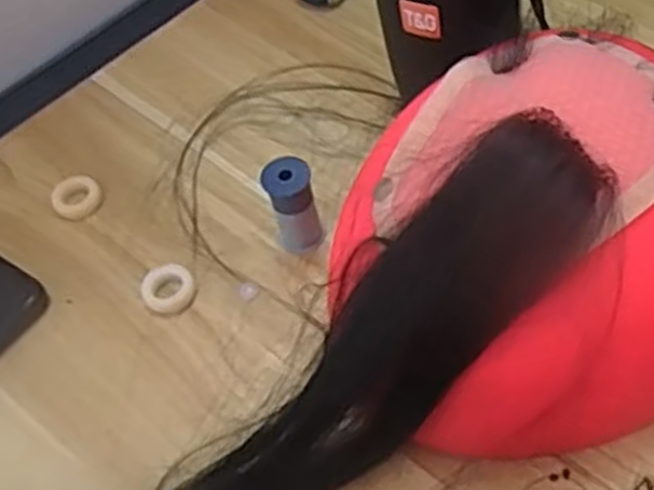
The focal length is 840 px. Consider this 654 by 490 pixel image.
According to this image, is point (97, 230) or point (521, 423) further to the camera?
point (97, 230)

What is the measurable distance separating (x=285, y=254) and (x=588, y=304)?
0.182 m

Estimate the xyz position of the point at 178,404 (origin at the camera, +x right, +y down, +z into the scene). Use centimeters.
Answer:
(-6.1, 6.8, 39.1)

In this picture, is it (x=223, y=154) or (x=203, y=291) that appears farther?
(x=223, y=154)

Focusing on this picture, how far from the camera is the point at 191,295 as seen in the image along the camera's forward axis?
16.57 inches

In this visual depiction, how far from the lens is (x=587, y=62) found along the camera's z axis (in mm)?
308

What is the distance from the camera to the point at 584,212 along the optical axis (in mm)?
274

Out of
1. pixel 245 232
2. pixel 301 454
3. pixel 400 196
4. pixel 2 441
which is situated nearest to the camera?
pixel 400 196

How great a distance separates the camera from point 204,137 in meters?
0.476

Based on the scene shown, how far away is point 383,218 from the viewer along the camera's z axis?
31.1 centimetres

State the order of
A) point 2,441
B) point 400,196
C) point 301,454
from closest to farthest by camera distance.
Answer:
point 400,196
point 301,454
point 2,441

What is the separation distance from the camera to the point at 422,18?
375 millimetres

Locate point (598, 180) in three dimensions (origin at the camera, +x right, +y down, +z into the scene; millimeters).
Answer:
(92, -22, 274)

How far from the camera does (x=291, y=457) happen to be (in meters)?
0.338

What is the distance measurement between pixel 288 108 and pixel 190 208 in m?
0.080

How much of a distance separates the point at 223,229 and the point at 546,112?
20.1cm

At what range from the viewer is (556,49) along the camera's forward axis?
1.038 feet

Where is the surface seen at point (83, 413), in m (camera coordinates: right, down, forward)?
(-0.101, 0.072, 0.398)

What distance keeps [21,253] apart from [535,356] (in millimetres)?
270

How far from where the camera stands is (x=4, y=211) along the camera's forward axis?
1.524 feet

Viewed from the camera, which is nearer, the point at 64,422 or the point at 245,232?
the point at 64,422

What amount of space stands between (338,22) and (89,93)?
147mm

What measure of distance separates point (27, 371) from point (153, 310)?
5.9 centimetres
